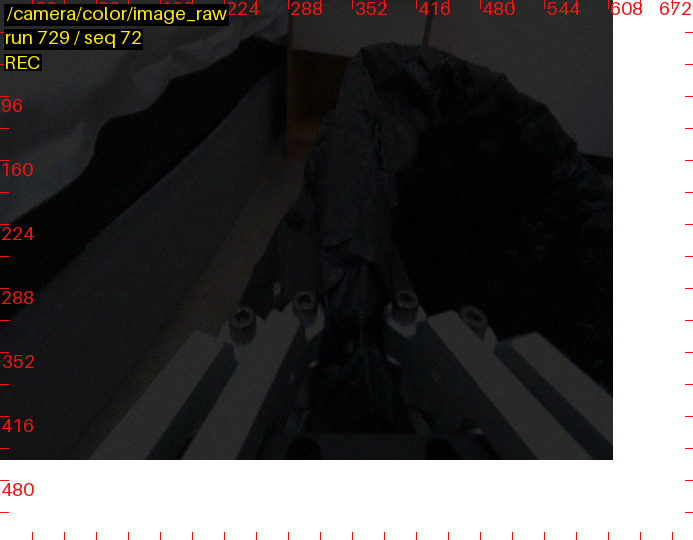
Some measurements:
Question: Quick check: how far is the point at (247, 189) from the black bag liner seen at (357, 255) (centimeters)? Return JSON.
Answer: {"answer_cm": 82.5}

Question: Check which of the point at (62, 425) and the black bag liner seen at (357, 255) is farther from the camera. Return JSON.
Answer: {"answer": "point at (62, 425)"}

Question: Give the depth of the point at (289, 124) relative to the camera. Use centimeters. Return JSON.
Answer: {"answer_cm": 102.7}

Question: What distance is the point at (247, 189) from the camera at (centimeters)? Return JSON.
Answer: {"answer_cm": 89.7}

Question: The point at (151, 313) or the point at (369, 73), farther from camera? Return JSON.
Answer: {"answer": "point at (151, 313)"}

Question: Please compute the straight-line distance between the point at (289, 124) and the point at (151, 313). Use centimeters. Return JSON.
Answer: {"answer_cm": 64.0}

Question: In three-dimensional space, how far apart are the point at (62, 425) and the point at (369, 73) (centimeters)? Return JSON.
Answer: {"answer_cm": 51.7}

